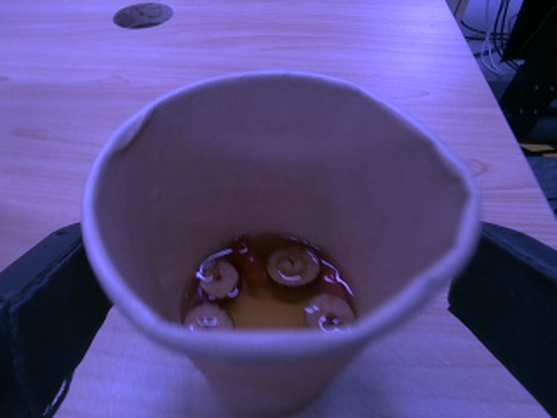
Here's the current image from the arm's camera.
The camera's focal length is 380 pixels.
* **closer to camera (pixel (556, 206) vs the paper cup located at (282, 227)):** the paper cup located at (282, 227)
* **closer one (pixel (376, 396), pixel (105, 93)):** pixel (376, 396)
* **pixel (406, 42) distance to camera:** 280mm
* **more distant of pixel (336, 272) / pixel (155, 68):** pixel (155, 68)
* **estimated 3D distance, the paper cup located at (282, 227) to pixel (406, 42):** 210mm
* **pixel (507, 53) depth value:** 1160mm
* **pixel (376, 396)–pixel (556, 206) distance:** 1075mm
